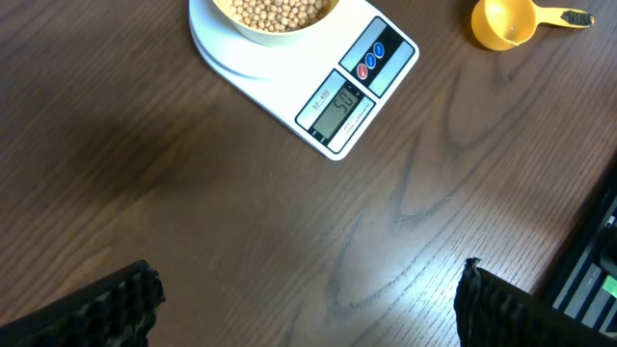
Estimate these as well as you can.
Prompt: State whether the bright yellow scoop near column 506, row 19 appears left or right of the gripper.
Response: right

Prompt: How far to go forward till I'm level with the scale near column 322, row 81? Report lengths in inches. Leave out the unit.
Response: 9.6

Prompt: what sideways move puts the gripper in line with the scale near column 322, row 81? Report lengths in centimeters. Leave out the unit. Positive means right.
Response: +1.1

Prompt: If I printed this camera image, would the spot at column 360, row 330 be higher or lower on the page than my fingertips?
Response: lower

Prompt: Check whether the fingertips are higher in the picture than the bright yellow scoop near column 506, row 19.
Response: no

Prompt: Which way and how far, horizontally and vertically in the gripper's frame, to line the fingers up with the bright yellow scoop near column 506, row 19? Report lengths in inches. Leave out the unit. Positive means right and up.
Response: (+8.4, +2.9)

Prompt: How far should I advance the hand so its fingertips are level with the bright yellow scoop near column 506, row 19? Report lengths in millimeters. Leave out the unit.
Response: 307

